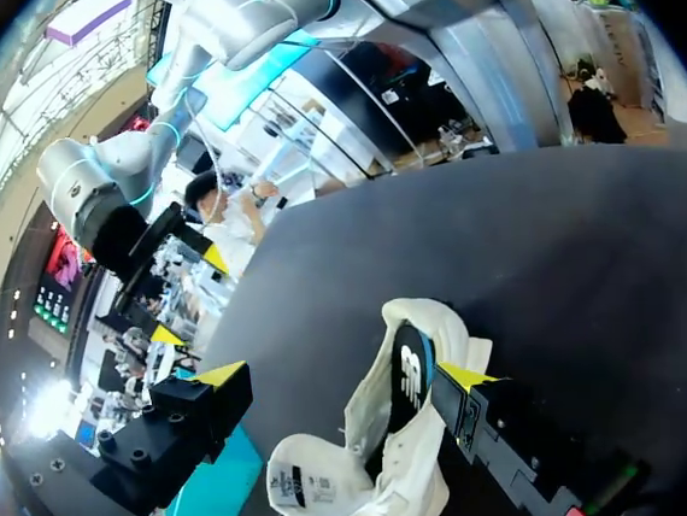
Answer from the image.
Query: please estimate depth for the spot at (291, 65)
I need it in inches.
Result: 46.1 inches.
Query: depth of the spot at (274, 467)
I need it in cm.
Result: 12.6 centimeters.
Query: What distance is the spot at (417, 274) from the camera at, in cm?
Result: 36.0 centimeters.
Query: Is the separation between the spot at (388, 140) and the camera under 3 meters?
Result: Yes.
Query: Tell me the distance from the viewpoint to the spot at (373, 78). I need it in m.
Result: 1.650 meters.
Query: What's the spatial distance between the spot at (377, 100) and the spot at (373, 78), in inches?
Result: 12.6 inches.
